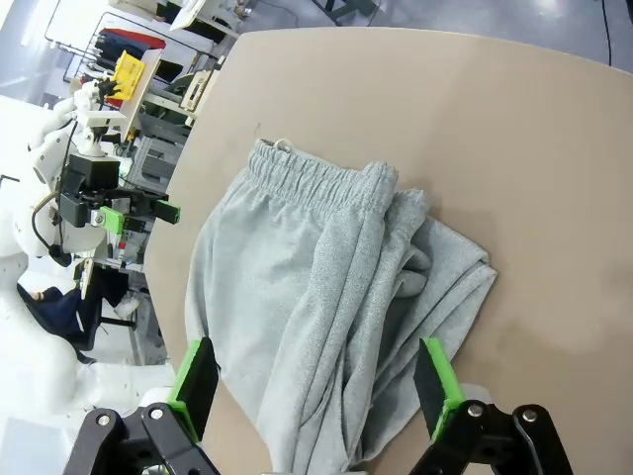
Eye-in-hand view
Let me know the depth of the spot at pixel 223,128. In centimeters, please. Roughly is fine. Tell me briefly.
Maybe 61 cm.
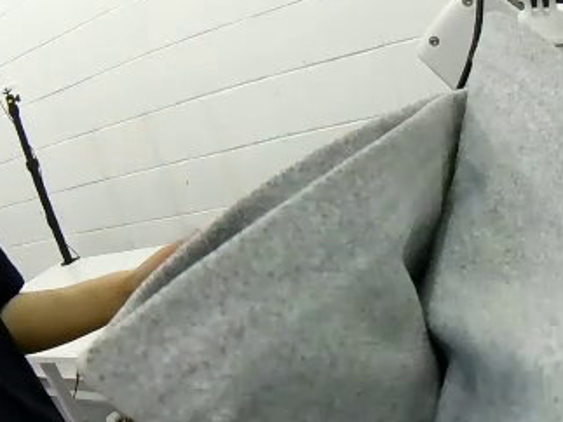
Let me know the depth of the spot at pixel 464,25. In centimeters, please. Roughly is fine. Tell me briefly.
Maybe 32 cm.
